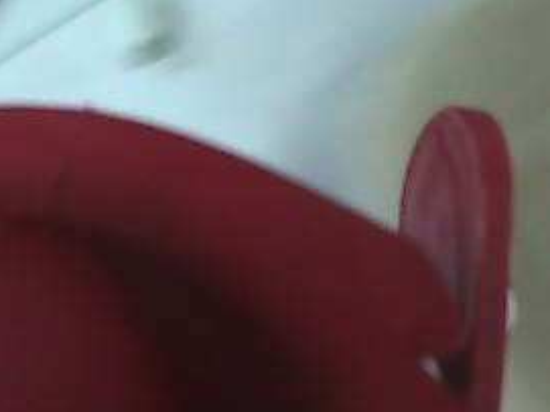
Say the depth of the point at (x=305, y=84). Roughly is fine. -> Approx. 10 inches
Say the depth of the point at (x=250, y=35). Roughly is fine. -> Approx. 11 inches
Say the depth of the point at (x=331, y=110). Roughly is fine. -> Approx. 10 inches
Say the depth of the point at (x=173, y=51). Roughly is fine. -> Approx. 11 inches
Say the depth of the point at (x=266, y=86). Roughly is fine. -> Approx. 11 inches
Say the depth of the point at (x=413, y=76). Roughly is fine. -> Approx. 8 inches
